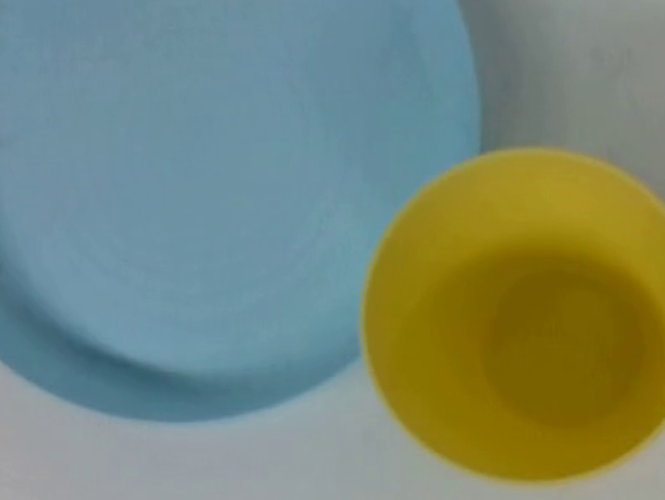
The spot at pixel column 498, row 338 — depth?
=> 320 mm
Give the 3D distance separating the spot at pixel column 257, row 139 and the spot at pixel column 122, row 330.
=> 83 mm
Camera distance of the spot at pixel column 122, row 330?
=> 362 mm
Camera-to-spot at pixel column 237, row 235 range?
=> 357 mm
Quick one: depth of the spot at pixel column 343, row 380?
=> 337 mm
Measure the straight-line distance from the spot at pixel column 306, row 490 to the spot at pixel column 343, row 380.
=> 38 mm
